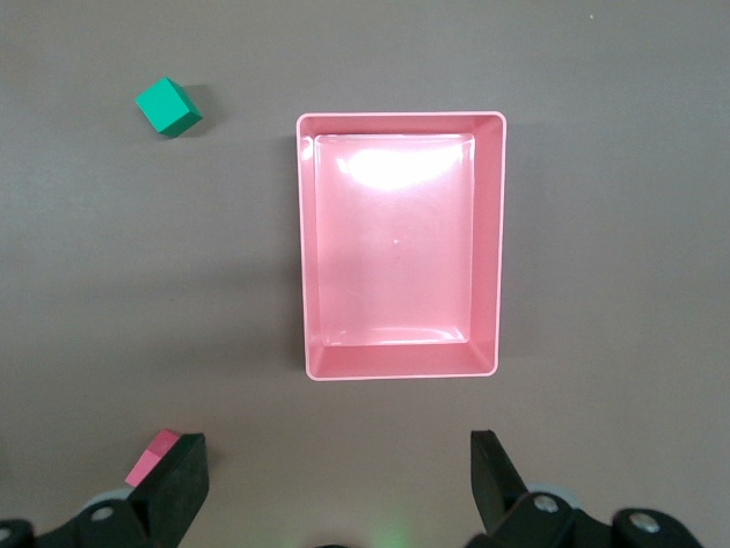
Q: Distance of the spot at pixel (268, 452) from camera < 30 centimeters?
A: no
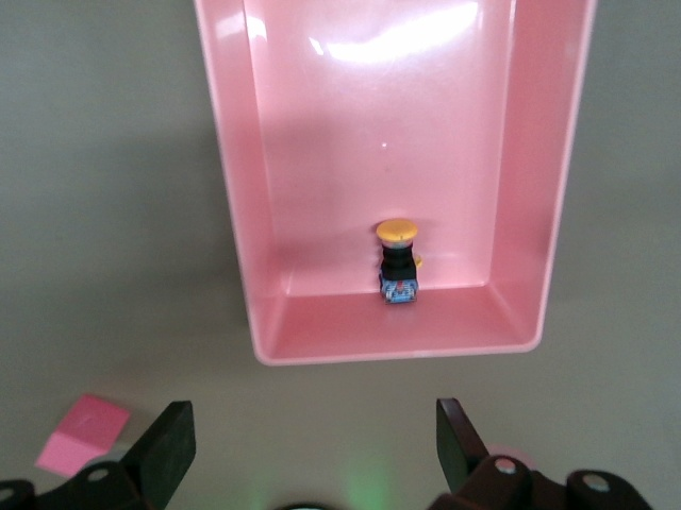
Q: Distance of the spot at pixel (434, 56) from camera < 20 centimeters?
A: no
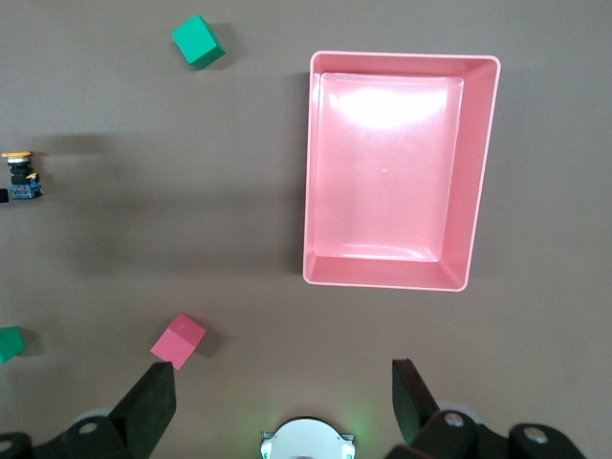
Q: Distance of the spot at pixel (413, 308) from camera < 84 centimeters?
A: yes
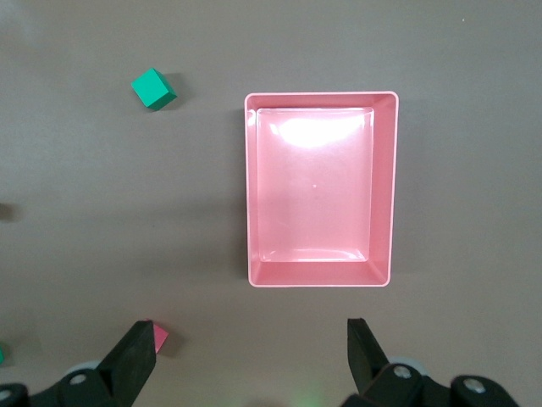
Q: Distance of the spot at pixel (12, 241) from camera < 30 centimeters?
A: no
